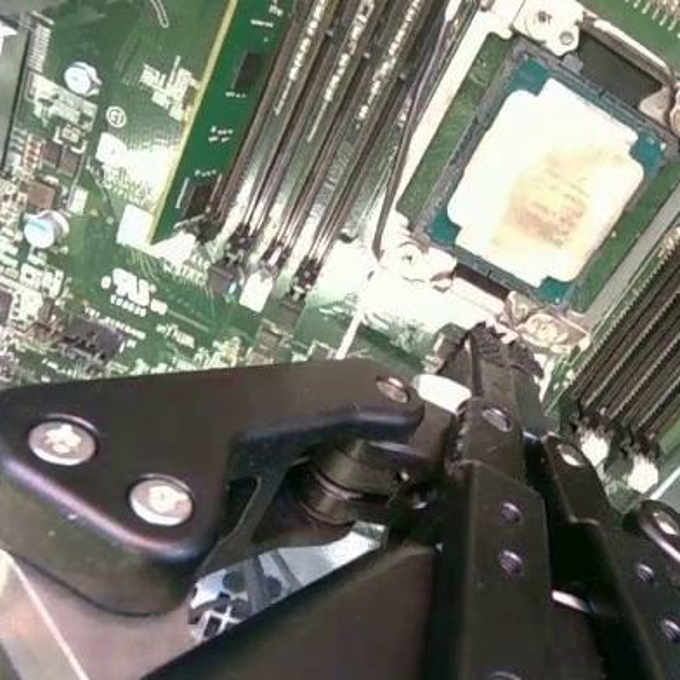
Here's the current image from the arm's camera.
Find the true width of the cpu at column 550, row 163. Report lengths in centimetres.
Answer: I'd say 4.4 centimetres.
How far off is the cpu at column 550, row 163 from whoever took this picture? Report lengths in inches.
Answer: Its depth is about 7.2 inches.
